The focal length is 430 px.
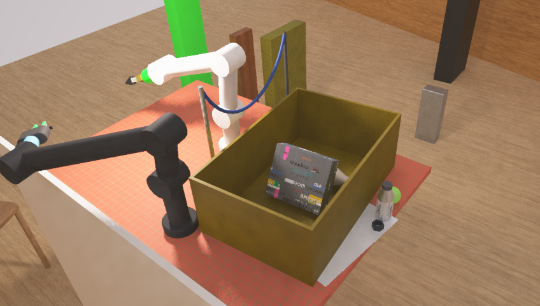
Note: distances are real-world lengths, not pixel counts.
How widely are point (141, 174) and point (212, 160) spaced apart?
447 mm

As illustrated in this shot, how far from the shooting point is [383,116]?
145.8cm

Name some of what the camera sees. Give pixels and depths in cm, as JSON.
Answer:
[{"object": "nut", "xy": [377, 223], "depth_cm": 132.4}, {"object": "box", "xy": [302, 177], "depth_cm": 136.0}, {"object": "bottle", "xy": [384, 202], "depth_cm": 129.0}]

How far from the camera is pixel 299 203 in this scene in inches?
53.84

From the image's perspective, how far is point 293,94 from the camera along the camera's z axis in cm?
158.8

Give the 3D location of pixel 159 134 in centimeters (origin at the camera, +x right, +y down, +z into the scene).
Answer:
(-28.1, -4.6, 109.9)

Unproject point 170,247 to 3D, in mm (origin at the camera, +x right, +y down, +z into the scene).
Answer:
(-301, 285, 1313)

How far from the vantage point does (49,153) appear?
3.883ft

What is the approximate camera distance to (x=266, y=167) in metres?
1.57

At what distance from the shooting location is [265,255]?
121.7 cm

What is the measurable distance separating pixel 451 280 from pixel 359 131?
1091 mm

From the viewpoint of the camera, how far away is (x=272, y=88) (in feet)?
9.53

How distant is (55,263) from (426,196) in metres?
2.18

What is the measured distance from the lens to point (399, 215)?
2513mm

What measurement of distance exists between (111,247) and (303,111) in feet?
2.73

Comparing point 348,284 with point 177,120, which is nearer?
point 177,120

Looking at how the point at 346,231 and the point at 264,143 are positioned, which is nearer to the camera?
the point at 346,231

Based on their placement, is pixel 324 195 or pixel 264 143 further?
pixel 264 143
